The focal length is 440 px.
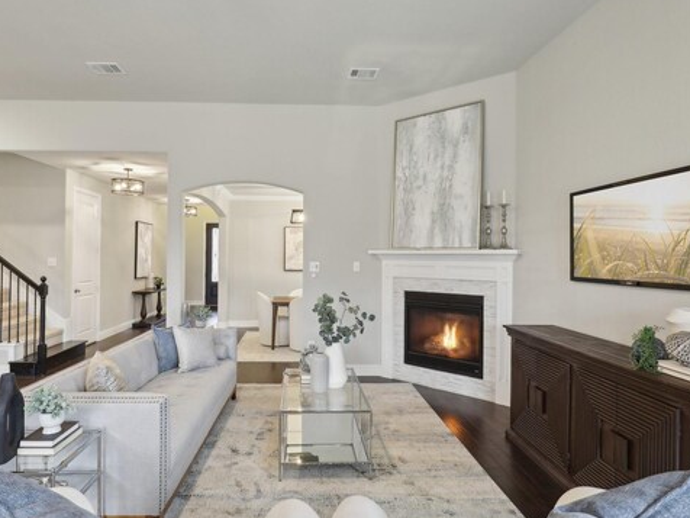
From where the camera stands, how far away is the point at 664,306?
2729 millimetres

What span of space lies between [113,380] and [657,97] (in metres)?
3.78

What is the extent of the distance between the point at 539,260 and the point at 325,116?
2.91m

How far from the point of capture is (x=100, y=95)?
4754 millimetres

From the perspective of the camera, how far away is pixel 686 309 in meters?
2.42

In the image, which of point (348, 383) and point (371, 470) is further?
point (348, 383)

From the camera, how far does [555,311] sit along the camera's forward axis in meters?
3.83

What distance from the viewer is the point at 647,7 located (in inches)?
112

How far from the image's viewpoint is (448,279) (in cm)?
483

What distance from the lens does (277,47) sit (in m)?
3.80

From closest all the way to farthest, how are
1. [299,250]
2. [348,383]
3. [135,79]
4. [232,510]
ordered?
[232,510], [348,383], [135,79], [299,250]

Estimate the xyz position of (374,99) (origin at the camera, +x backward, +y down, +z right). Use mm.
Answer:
(-5100, -1866, 333)

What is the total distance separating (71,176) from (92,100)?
6.62ft

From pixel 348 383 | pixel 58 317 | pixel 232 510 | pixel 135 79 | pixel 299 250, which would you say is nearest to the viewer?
pixel 232 510

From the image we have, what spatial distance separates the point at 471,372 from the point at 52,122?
5510 millimetres

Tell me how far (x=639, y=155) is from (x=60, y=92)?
5485 millimetres

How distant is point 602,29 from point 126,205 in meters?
7.84

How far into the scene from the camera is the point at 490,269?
4557mm

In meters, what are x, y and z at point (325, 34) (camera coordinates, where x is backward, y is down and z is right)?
(-3.60, -1.87, -0.17)

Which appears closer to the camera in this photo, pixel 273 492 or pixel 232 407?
pixel 273 492

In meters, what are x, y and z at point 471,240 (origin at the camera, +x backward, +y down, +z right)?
(-4.61, -0.20, 1.30)

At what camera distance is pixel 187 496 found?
2.56m
